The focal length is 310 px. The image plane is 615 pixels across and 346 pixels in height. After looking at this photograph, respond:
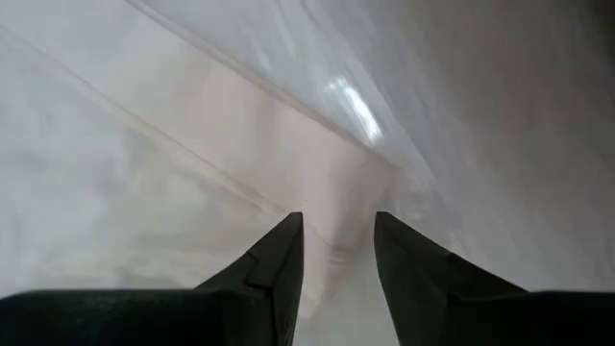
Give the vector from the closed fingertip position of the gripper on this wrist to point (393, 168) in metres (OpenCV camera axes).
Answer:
(0.029, -0.022, 0.041)

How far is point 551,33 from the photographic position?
14.6cm

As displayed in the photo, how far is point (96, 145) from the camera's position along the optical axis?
158 mm

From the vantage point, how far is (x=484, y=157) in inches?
5.82

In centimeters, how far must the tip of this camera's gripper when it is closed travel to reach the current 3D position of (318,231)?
4.4

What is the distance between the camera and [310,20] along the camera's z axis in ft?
0.497

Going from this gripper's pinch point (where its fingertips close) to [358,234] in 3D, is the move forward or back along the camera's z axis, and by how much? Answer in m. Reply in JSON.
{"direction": "forward", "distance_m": 0.042}

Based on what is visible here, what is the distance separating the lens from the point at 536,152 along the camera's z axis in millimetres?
147

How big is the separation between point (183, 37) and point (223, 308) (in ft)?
0.512

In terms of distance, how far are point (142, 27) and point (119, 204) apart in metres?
0.090

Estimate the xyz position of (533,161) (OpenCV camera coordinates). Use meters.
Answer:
(0.106, -0.006, 0.147)

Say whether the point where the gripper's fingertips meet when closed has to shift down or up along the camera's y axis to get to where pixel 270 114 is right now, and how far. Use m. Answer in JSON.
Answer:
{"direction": "up", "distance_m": 0.048}

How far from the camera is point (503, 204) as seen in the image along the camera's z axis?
5.81 inches

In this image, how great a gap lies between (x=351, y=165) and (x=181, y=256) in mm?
96

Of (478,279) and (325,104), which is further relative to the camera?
(325,104)

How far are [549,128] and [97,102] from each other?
222 mm

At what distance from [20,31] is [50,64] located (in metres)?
0.023

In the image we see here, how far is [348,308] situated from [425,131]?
93 millimetres

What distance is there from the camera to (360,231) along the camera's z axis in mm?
151

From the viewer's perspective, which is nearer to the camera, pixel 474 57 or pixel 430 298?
pixel 430 298

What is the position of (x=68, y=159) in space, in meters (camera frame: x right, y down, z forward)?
(-0.124, -0.008, 0.159)

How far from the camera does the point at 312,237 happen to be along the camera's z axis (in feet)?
0.496

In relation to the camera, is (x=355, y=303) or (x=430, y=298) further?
(x=355, y=303)

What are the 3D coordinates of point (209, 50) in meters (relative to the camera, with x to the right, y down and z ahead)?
(-0.050, -0.062, 0.154)

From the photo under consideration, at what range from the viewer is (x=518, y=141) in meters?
0.147
